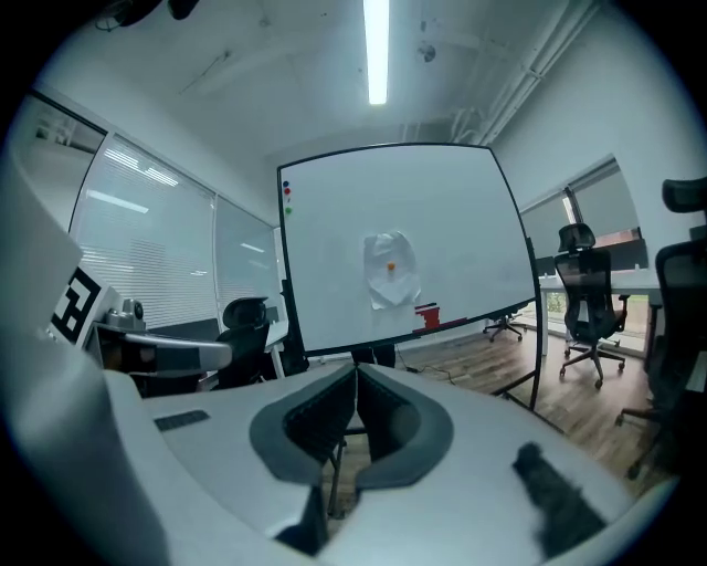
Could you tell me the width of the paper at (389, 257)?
About 21.0 centimeters across.

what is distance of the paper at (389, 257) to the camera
The paper at (389, 257) sits about 65.3 centimeters away.

